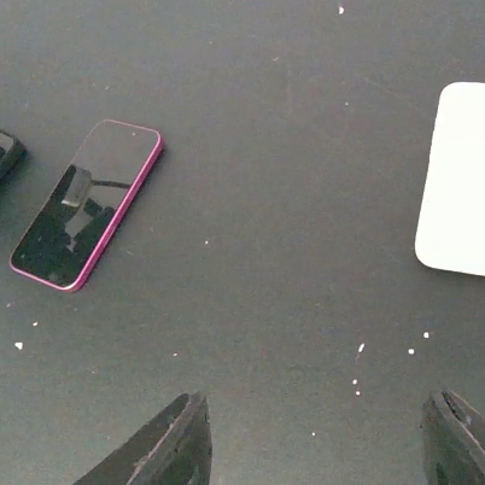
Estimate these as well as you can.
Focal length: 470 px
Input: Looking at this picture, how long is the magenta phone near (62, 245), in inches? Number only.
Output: 5.9
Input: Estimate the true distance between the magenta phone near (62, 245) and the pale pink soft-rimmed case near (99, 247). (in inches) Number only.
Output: 1.4
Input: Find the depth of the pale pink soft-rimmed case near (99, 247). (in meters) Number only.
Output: 0.357
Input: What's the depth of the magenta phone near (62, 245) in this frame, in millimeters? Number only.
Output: 367
